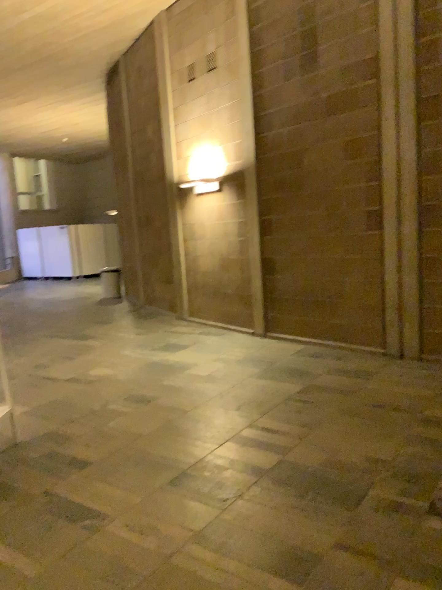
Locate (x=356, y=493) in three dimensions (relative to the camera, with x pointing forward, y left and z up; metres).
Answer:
(2.66, -0.74, -1.11)

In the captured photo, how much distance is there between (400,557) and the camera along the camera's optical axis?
215cm

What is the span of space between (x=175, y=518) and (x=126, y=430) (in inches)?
50.1

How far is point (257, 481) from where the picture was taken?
2.85 meters

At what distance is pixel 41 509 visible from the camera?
2.69 metres

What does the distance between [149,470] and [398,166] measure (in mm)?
3705

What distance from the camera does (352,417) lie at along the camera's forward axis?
3.69 metres

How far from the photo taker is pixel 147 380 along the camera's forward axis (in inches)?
193

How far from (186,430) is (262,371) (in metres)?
1.50

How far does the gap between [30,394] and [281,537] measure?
3202 mm

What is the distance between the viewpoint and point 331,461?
3041 mm

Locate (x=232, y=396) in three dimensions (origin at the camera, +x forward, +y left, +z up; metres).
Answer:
(4.32, -0.11, -0.95)

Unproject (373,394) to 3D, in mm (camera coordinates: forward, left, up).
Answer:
(4133, -1294, -892)

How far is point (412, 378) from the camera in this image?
446cm

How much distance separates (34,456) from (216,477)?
1335 millimetres

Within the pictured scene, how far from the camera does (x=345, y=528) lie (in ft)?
7.77

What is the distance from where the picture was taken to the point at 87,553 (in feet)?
7.54
